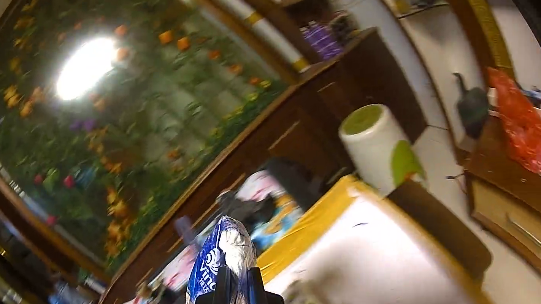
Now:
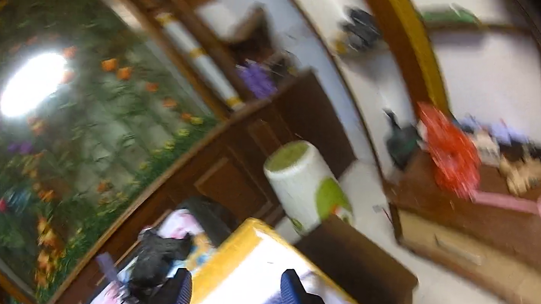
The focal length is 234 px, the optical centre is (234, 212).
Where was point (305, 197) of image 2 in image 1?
[381, 161]
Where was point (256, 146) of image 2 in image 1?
[328, 109]
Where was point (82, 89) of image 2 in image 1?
[141, 63]
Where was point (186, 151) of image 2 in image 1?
[257, 115]
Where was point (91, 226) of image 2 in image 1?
[163, 194]
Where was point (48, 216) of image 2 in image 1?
[117, 186]
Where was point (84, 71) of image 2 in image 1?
[140, 46]
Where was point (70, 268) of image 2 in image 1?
[142, 236]
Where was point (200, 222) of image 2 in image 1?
[282, 183]
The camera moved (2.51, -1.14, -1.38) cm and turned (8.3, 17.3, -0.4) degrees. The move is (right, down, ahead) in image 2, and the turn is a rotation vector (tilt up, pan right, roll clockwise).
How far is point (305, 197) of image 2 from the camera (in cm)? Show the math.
Match in image 1: (381, 161)
Lens distortion: too large to triangulate
Depth ≈ 104.8 cm
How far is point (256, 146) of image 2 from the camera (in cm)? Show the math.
Match in image 1: (328, 109)
Lens distortion: too large to triangulate
Depth ≈ 135.9 cm
